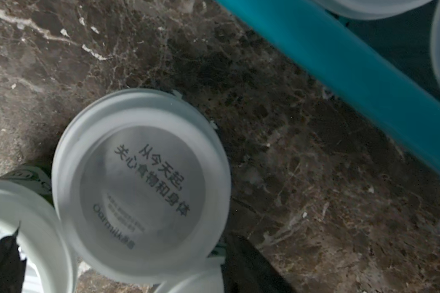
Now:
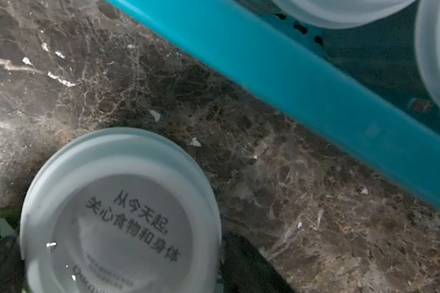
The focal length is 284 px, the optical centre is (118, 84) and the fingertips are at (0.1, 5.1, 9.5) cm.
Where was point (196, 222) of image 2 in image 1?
[209, 182]
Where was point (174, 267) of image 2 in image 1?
[183, 221]
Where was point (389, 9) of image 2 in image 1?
[411, 3]
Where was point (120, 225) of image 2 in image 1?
[141, 175]
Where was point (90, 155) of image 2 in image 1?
[122, 106]
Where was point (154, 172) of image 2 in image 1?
[178, 129]
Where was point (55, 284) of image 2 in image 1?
[80, 215]
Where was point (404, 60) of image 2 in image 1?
[419, 58]
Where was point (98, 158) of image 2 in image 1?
[129, 109]
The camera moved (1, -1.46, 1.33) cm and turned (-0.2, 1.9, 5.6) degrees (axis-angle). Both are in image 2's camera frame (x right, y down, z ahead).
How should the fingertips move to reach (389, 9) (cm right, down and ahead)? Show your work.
In image 1: (411, 3)
Lens distortion: small
With the camera's turn undone = (411, 3) rotated by (0.2, -1.9, -5.6) degrees = (384, -22)
Disparity in y = -22 - 9 = -31 px
Pixels from centre = -22 - 84 = -106 px
Depth = (focal length · move down - pixels from centre · move ahead) / disparity = (284 · (-1.46) - (-106) · 1.33) / (-31) = (-414.64 - (-140.98)) / (-31) = -273.66 / (-31) = 8.8 cm
Right of the camera = (x - centre x) · depth / focal length = (389 - 118) · 8.8 / 284 = 8.4 cm
Down from the camera = (y - centre y) · depth / focal length = (9 - 84) · 8.8 / 284 = -2.3 cm
Offset = (right, down, depth) - fingertips = (8.4, -2.3, 8.8) - (0.1, 5.1, 9.5) = (8.3, -7.4, -0.7) cm
Is that point where the fingertips would close? no
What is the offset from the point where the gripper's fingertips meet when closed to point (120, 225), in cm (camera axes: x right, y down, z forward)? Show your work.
In image 1: (141, 175)
Lens distortion: small
With the camera's turn undone = (141, 175) rotated by (0.2, -1.9, -5.6) degrees = (140, 171)
Disparity in y = 171 - 225 = -54 px
Pixels from centre = 171 - 84 = 87 px
Depth = (focal length · move down - pixels from centre · move ahead) / disparity = (284 · (-1.46) - 87 · 1.33) / (-54) = (-414.64 - 115.71) / (-54) = -530.35 / (-54) = 9.8 cm
Right of the camera ≈ 0.1 cm
Down from the camera ≈ 4.6 cm
Offset = (right, down, depth) - fingertips = (0.1, 4.6, 9.8) - (0.1, 5.1, 9.5) = (0.0, -0.5, 0.3) cm
Is that point where the fingertips would close? maybe
